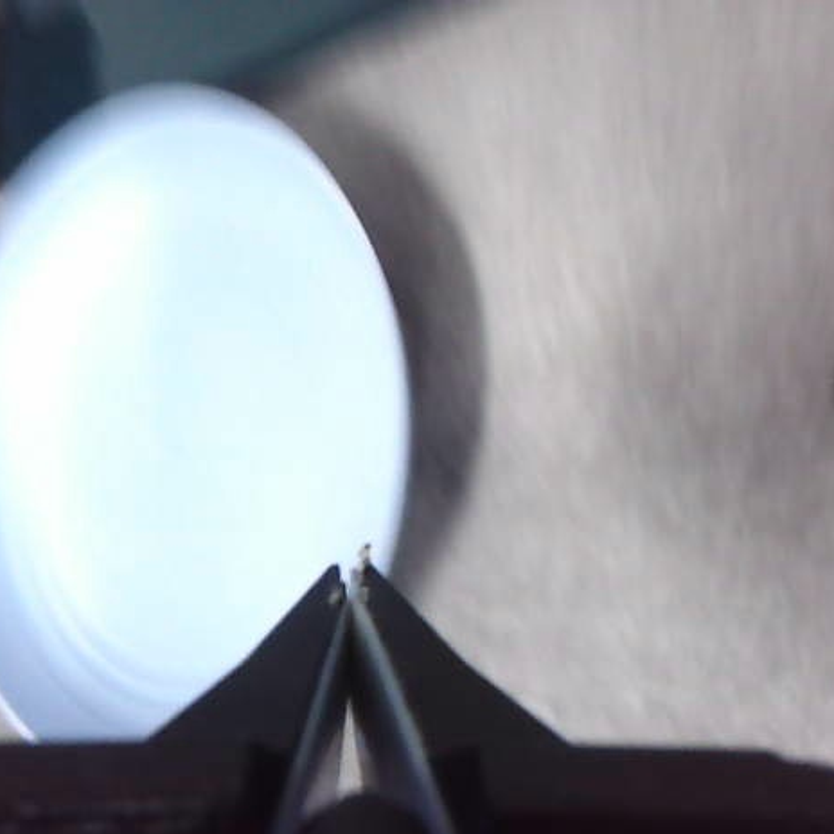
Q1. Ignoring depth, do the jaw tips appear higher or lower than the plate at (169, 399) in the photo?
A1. The jaw tips are lower in the photo.

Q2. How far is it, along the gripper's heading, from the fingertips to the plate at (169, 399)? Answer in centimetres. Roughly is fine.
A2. It's 15 cm.

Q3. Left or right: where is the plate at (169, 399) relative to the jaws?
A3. I'm going with left.

